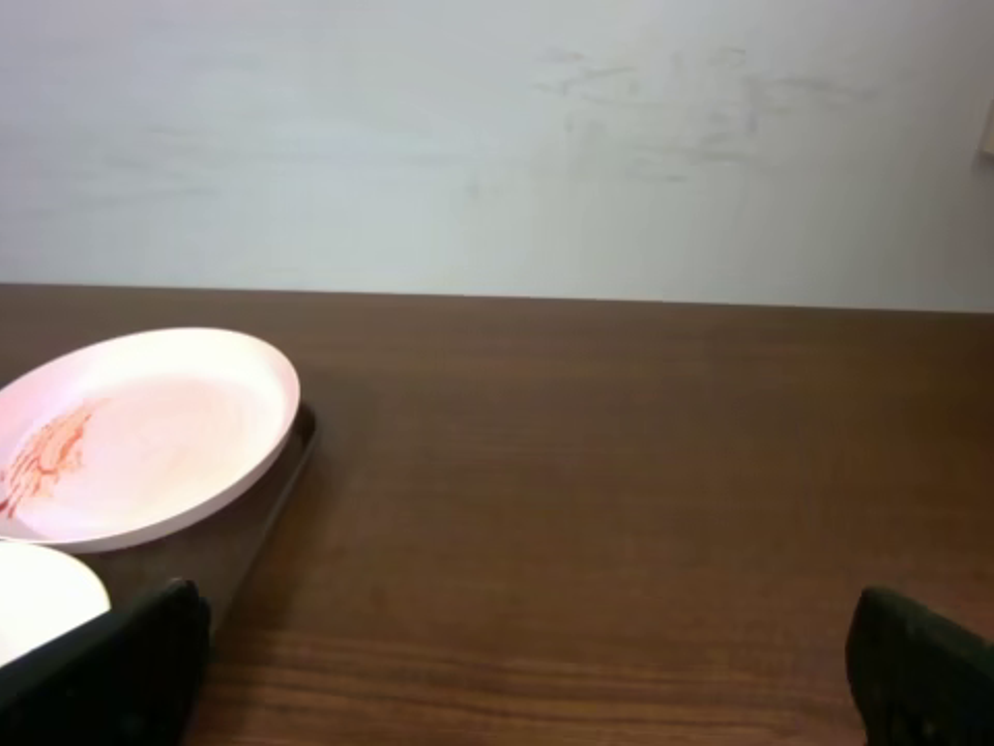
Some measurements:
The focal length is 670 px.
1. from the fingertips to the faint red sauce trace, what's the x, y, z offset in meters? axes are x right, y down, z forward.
-0.278, 0.017, 0.294
